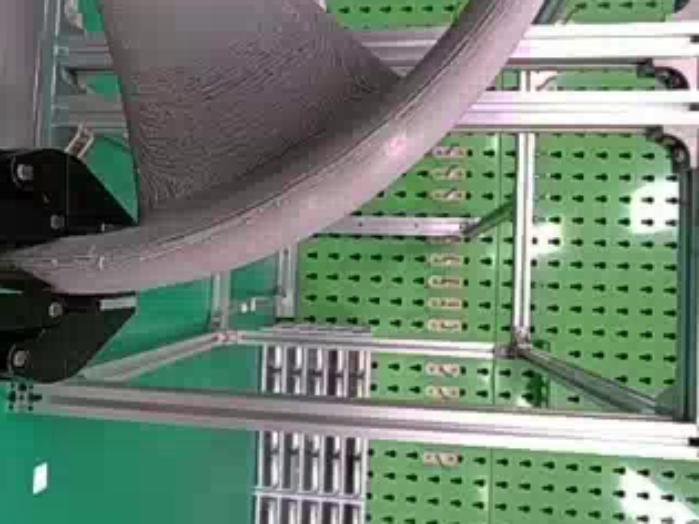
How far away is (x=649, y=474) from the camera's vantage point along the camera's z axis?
3.481ft

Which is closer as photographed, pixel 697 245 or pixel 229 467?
pixel 697 245

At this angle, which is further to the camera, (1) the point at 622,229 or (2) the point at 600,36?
(1) the point at 622,229

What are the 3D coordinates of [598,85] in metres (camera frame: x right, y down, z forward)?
(0.564, -0.402, 1.111)

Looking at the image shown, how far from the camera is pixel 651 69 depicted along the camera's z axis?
289 mm

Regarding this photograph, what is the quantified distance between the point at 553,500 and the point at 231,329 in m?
0.852

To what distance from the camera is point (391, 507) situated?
1.089 m

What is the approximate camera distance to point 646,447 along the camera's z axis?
0.897 feet

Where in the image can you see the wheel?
(300, 214)

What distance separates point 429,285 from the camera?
3.641ft

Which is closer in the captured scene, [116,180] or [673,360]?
[116,180]

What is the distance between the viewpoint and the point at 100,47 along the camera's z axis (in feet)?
1.019

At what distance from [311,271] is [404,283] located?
21.8 cm

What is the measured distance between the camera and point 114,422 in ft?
1.411

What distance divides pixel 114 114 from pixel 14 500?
0.878 ft

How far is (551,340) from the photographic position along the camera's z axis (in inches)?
42.65

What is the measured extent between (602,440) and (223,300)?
520 mm

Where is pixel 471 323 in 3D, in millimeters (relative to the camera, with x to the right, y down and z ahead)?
(275, 138, 1099)
